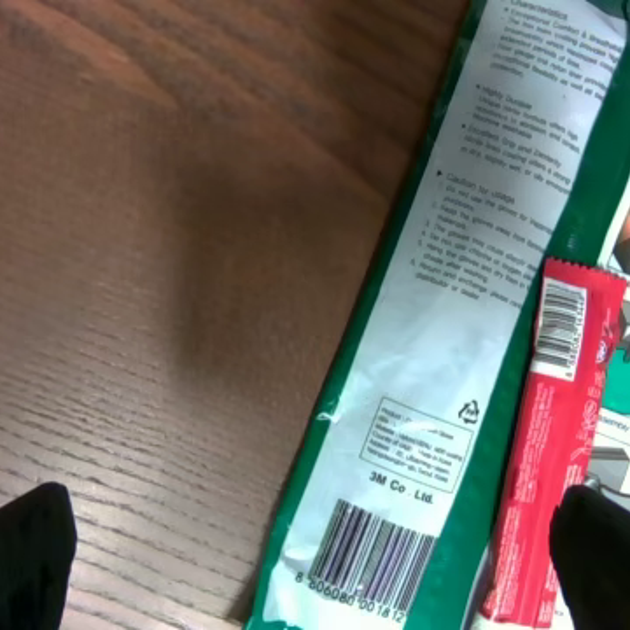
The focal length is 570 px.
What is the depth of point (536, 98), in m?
0.20
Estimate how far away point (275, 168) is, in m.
0.20
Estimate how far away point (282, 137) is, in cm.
19.8
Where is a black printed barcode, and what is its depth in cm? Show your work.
Pixel: (371, 557)
Edge pixels: (323, 538), (421, 578)
Span in the image = sqrt((421 - 323)^2 + (578 - 538)^2) = 106 px
True span: about 3.5 cm
Depth = focal length * true span / span in the image = 570 * 3.5 / 106 = 18.8 cm
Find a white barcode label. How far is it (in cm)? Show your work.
Pixel: (562, 296)
Edge pixels: (553, 374), (566, 284)
Span in the image = sqrt((566 - 553)^2 + (374 - 284)^2) = 91 px
True span: about 3.1 cm
Depth = focal length * true span / span in the image = 570 * 3.1 / 91 = 19.4 cm
